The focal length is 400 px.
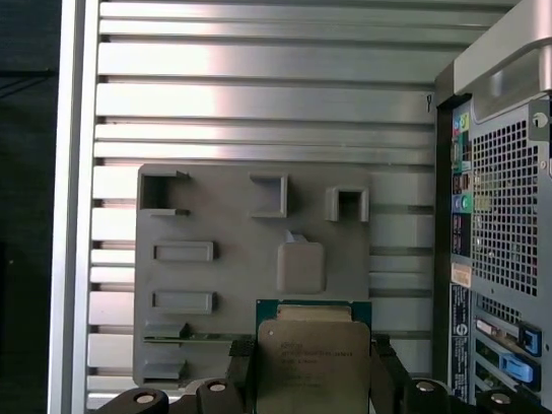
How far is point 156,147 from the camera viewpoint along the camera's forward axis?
0.389 m

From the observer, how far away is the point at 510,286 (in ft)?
0.872

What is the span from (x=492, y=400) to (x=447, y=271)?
278 millimetres

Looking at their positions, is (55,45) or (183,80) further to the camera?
(55,45)

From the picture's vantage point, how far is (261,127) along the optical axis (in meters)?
0.387

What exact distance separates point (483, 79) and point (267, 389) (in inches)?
10.28

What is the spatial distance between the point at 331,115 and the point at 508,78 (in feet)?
0.523

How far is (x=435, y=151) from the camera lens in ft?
1.198

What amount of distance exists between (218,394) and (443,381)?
0.329 meters

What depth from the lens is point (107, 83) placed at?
391mm

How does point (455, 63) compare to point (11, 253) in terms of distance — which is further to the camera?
point (11, 253)

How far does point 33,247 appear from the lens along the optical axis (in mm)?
1260

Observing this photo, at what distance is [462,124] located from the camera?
1.129 feet

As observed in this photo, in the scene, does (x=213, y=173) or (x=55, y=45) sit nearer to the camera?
(x=213, y=173)

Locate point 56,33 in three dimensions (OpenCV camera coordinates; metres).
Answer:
(-0.699, -0.551, 1.278)

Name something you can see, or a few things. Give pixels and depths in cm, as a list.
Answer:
- flat silver square cpu [313,367]: 15.2 cm
- grey plastic holder tray [218,294]: 37.9 cm

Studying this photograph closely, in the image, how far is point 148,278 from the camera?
0.380m

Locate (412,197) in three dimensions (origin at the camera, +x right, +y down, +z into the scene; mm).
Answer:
(131, -9, 382)
